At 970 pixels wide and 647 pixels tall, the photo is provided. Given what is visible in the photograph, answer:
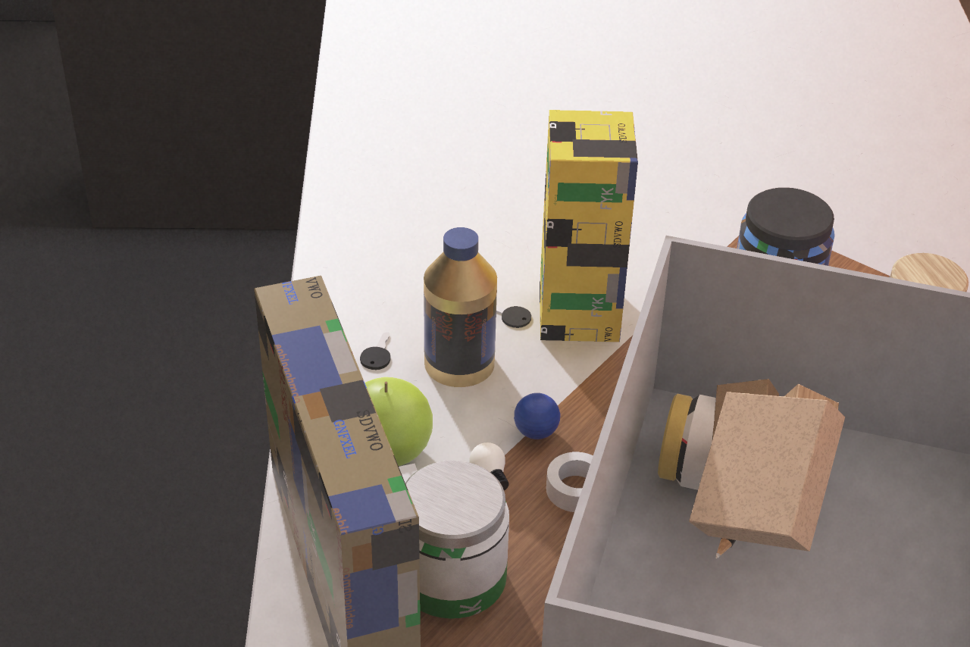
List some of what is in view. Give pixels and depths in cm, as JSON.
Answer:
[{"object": "key", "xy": [377, 354], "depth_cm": 142.7}, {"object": "box", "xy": [768, 470], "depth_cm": 113.8}]

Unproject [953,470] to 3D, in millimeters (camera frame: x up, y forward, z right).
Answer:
(-124, 1332, 397)

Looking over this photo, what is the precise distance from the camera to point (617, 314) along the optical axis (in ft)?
4.69

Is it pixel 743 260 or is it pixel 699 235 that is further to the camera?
pixel 699 235

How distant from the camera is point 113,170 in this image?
2576 millimetres

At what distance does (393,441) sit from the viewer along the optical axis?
1282 millimetres

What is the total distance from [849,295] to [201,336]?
1396 mm

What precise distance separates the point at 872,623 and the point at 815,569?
2.50 inches

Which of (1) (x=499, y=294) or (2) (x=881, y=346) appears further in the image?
(1) (x=499, y=294)

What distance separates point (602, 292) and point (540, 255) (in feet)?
0.49

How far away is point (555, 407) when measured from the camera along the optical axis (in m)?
1.34

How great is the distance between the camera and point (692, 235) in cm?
157.4

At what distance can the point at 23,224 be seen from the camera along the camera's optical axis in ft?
8.73

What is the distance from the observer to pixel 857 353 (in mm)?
1311

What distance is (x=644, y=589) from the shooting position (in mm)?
1229

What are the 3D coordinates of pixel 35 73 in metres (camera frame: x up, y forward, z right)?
(0.481, 3.017, -0.862)

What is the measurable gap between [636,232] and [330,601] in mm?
598

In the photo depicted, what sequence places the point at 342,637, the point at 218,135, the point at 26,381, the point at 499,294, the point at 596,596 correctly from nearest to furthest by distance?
the point at 342,637, the point at 596,596, the point at 499,294, the point at 26,381, the point at 218,135
